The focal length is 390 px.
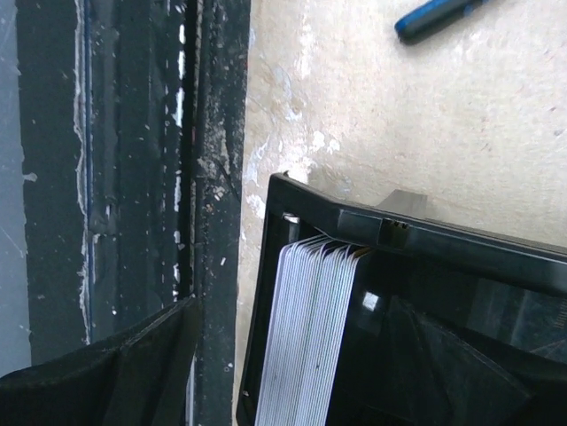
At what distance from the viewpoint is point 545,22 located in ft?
0.478

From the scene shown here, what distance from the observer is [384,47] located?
0.551 feet

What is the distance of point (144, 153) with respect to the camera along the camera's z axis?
216 millimetres

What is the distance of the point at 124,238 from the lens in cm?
22.9

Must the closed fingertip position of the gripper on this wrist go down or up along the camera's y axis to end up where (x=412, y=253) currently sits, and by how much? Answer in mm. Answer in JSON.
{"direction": "up", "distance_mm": 27}

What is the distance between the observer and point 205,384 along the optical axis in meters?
0.228

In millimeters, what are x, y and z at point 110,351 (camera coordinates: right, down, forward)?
(-39, 31, 87)

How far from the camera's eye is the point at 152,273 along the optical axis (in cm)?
22.7

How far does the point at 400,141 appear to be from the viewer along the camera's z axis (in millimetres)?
170

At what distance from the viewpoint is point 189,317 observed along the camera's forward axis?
0.138 meters

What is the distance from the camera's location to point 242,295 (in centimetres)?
21.1

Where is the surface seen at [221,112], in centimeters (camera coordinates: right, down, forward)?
(-3.5, -5.7, 22.0)

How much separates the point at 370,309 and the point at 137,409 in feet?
0.374

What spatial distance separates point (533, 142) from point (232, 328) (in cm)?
17.4

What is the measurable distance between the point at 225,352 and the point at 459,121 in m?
0.172

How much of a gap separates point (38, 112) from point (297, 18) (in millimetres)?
165

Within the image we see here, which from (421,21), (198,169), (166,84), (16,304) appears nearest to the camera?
(421,21)

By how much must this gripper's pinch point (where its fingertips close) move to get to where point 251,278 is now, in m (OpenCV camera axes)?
(-0.021, -0.003, 0.062)

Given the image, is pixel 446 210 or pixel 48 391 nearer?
pixel 48 391

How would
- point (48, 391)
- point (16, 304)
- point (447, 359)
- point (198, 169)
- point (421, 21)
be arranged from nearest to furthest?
1. point (48, 391)
2. point (447, 359)
3. point (421, 21)
4. point (198, 169)
5. point (16, 304)

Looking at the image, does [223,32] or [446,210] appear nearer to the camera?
[446,210]

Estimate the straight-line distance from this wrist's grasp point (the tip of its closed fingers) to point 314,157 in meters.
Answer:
0.076

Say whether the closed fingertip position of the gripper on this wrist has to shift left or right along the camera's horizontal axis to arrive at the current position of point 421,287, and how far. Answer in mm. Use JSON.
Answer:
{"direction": "right", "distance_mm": 58}

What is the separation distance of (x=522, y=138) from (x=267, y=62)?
119mm

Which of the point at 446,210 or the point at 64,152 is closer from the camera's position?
the point at 446,210

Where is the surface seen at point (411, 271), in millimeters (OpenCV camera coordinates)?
(57, 26, 170)

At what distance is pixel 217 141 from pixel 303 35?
0.077 m
